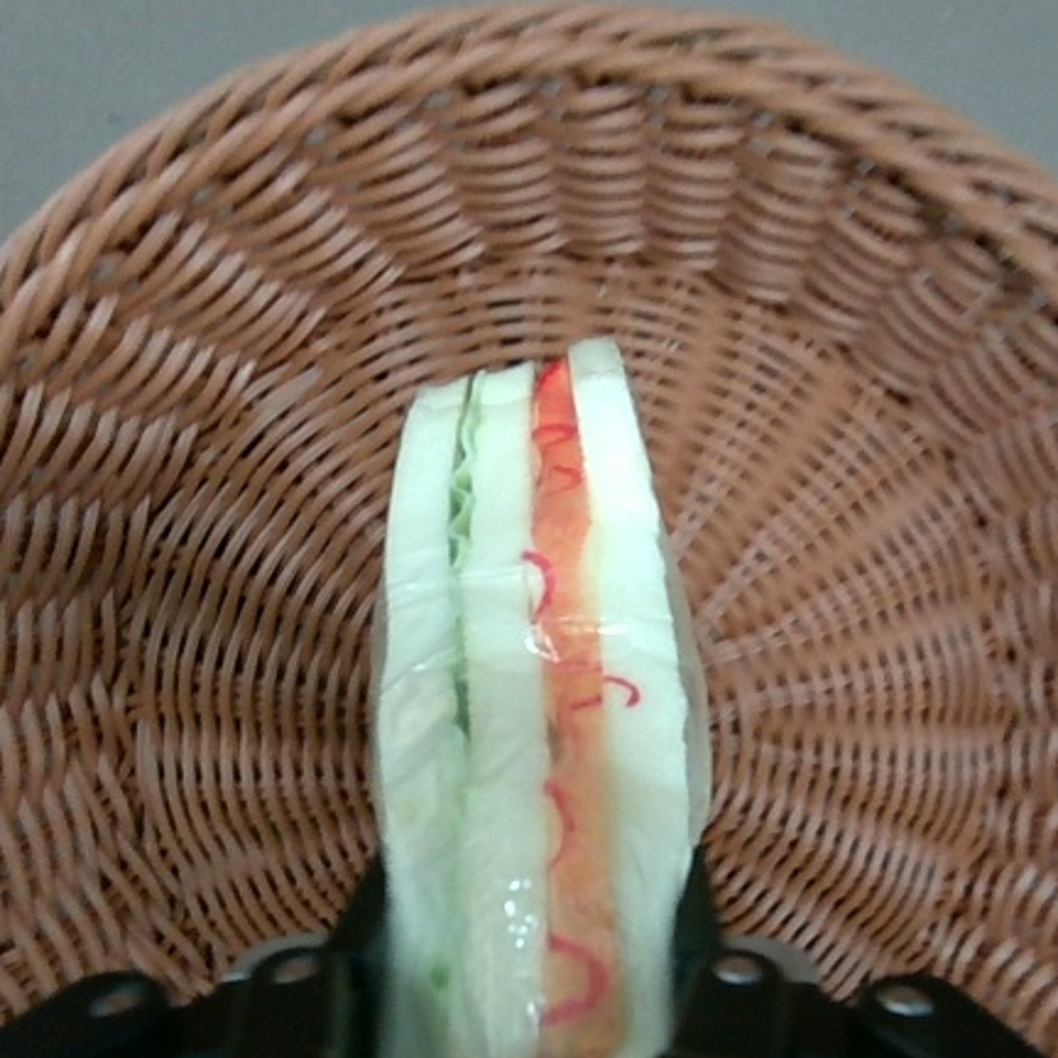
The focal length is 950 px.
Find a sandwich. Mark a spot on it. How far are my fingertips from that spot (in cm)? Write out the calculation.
Where the fingertips would meet: at (546, 892), depth ≈ 16.3 cm
Sandwich: at (540, 750), depth ≈ 13.7 cm
Forward = object depth - fingertip depth = 13.7 - 16.3 = -2.6 cm
Right of the fingertips ≈ 0.1 cm
Down from the fingertips ≈ -2.9 cm
Distance = sqrt(forward^2 + right^2 + down^2) = sqrt((-2.6)^2 + 0.1^2 + (-2.9)^2) = 3.9 cm
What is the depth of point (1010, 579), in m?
0.229
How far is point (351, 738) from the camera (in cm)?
22.9
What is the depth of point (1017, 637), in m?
0.232
